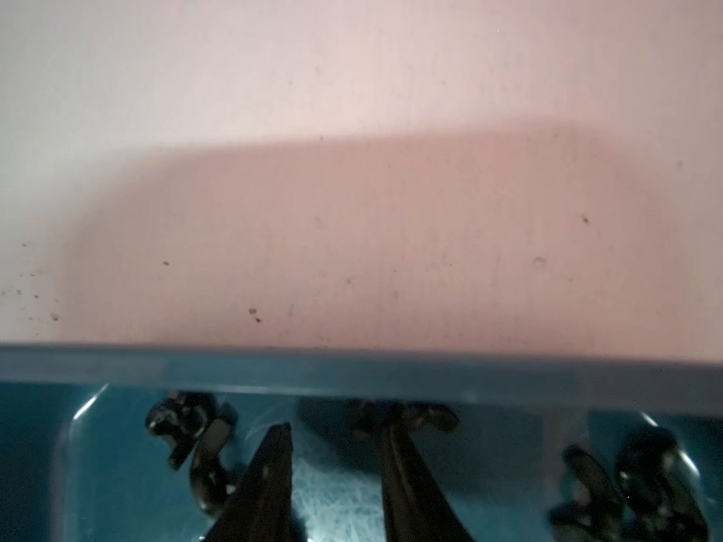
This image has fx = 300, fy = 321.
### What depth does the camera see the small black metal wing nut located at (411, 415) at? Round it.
10 cm

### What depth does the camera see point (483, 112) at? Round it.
11 cm

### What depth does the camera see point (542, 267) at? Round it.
11 cm

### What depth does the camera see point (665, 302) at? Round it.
10 cm

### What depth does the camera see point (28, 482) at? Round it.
11 cm

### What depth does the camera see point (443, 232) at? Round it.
11 cm

